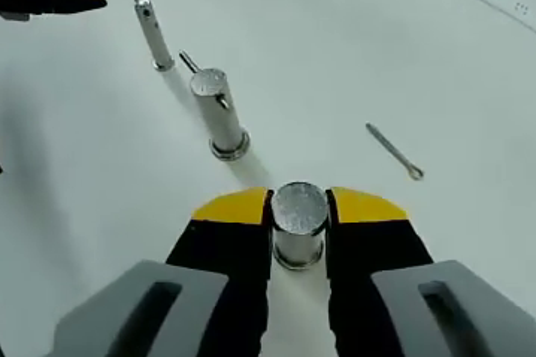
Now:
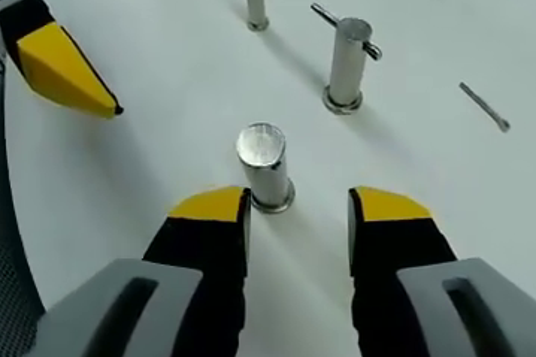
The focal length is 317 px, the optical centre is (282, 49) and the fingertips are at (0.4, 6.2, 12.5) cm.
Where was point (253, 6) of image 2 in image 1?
[153, 48]
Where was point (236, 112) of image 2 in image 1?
[132, 155]
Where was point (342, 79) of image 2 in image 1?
[216, 128]
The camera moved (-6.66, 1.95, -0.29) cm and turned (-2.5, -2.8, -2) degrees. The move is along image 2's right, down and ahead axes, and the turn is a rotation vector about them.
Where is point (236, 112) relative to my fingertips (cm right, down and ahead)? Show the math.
In image 1: (132, 155)
Lens distortion: too large to triangulate
Depth by eye ≈ 20.5 cm
Right of the camera = (x - centre x) × depth / focal length = (236 - 282) × 20.5 / 317 = -3.0 cm
Down from the camera = (y - centre y) × depth / focal length = (112 - 49) × 20.5 / 317 = 4.1 cm
From the fingertips = (right, down, depth) - fingertips = (-3.0, 4.1, 20.5) - (0.4, 6.2, 12.5) = (-3.4, -2.1, 8.0) cm
Is that point where the fingertips would close? no
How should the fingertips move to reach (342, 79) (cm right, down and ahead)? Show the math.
In image 1: (216, 128)
Lens distortion: small
Without the rotation = (216, 128) rotated by (2.5, 2.8, 2) degrees = (230, 111)
Shift in x = 230 - 342 = -112 px
Pixels from centre = 230 - 282 = -52 px
Depth = (focal length × move right - pixels from centre × move ahead) / shift = (317 × (-6.66) - (-52) × (-0.29)) / (-112) = (-2111.22 - 15.08) / (-112) = -2126.3 / (-112) = 19.0 cm
Right of the camera = (x - centre x) × depth / focal length = (342 - 282) × 19.0 / 317 = 3.6 cm
Down from the camera = (y - centre y) × depth / focal length = (79 - 49) × 19.0 / 317 = 1.8 cm
From the fingertips = (right, down, depth) - fingertips = (3.6, 1.8, 19.0) - (0.4, 6.2, 12.5) = (3.2, -4.4, 6.5) cm
Is that point where the fingertips would close? no
